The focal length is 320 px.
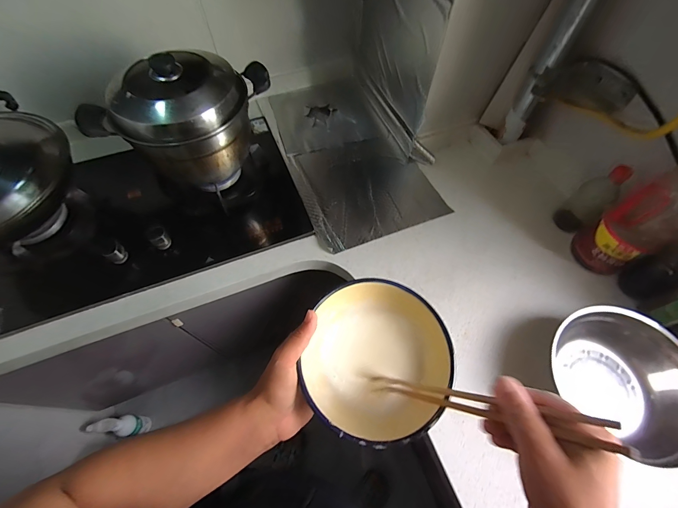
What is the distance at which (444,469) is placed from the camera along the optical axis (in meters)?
0.55

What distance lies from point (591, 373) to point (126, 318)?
936 millimetres

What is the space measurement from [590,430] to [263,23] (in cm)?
110.7

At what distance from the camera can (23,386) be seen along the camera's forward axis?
1072 millimetres

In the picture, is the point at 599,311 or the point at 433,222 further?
the point at 433,222

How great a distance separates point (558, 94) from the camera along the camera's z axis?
762 millimetres

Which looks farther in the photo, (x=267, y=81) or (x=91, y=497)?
(x=267, y=81)

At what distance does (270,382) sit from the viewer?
32.2cm

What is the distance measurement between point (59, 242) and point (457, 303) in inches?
35.94

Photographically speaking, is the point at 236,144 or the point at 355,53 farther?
the point at 355,53

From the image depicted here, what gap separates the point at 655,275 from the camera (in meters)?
0.66

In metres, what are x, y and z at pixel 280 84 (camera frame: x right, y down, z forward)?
(-0.188, -0.549, 1.037)

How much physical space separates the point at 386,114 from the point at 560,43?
17.16 inches

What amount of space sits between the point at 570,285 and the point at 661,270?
0.500 ft

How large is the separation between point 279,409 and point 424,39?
2.499 feet

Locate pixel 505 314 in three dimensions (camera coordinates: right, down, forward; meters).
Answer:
(0.351, 0.127, 0.675)

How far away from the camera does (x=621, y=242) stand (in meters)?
0.65

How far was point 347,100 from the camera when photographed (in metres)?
1.00

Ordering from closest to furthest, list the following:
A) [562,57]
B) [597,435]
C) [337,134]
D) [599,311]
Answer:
[597,435] → [599,311] → [562,57] → [337,134]

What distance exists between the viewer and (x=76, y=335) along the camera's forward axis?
0.64 meters

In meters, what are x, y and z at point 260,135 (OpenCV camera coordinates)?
(-0.224, -0.341, 0.920)

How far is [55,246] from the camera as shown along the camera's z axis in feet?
2.45

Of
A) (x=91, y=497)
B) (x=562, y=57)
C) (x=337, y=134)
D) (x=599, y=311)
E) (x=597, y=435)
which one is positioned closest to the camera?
(x=597, y=435)
